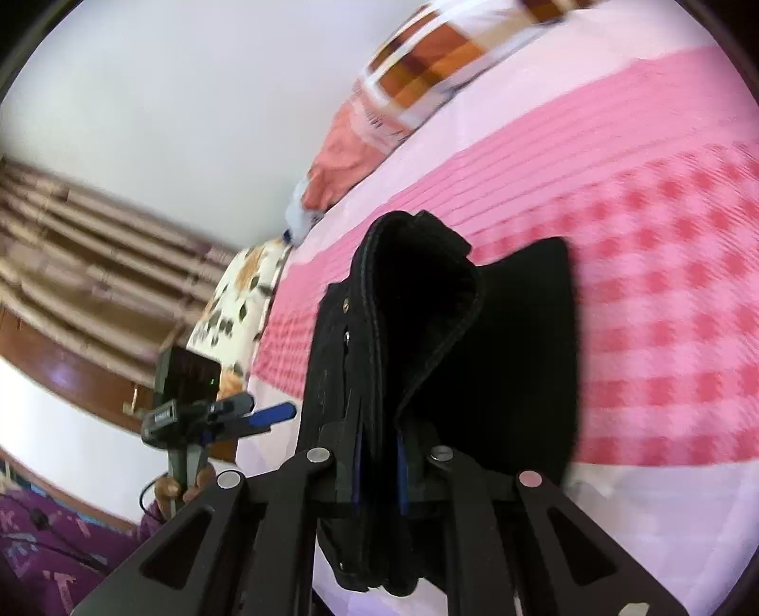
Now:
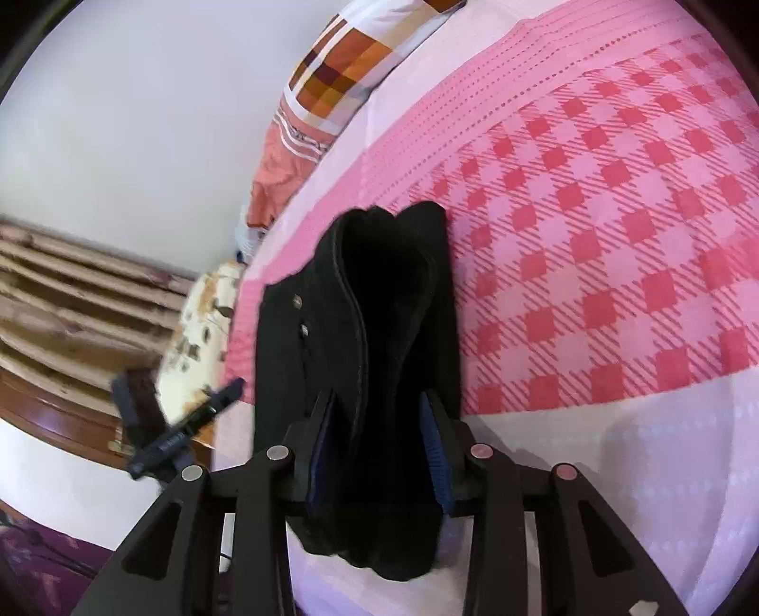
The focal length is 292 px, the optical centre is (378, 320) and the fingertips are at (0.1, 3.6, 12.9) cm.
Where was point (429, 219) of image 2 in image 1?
[553, 255]
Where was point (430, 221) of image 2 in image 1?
[554, 257]
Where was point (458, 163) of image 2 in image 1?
[585, 202]
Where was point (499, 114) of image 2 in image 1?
[627, 160]
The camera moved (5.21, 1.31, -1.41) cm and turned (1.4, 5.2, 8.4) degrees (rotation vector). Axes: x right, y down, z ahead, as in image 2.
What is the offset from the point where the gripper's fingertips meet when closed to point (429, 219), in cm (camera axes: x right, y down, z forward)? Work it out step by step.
Match in image 1: (553, 255)
Lens distortion: too large to triangulate
Depth by eye ≈ 16.2 cm
Right of the camera ≈ 3.0 cm
Down from the camera ≈ -5.9 cm
From the fingertips = (right, down, depth) - fingertips = (3.0, -5.9, 16.2) - (0.1, 3.6, 12.9) = (2.9, -9.5, 3.3) cm
Between the fingers? no
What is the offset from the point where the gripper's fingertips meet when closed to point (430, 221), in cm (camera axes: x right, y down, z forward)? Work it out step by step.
Match in image 1: (554, 257)
Lens distortion: too large to triangulate
Depth by eye ≈ 16.1 cm
Right of the camera ≈ 3.0 cm
Down from the camera ≈ -5.8 cm
From the fingertips = (right, down, depth) - fingertips = (3.0, -5.8, 16.1) - (0.1, 3.6, 12.9) = (2.9, -9.4, 3.2) cm
Between the fingers? no
